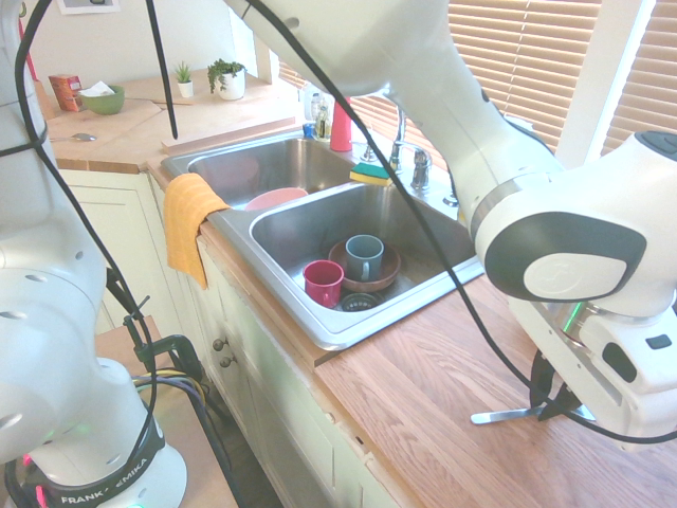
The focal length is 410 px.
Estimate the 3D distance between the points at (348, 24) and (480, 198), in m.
0.190
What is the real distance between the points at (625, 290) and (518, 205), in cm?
11.7
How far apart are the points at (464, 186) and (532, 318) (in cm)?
18.9
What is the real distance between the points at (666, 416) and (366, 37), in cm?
37.1
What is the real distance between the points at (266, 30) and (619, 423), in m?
0.420
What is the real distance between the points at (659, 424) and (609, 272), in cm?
15.3
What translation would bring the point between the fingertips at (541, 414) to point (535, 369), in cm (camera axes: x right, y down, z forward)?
-1.7, -6.0, -2.1
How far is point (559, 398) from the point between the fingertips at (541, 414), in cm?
6.6
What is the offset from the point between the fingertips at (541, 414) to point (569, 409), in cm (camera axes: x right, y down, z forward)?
0.1, -2.9, -6.1
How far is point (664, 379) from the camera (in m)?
0.319
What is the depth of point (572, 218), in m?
0.282
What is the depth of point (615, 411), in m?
0.368
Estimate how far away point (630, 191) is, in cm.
28.0
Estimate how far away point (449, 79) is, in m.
0.328
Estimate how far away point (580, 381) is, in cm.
40.5
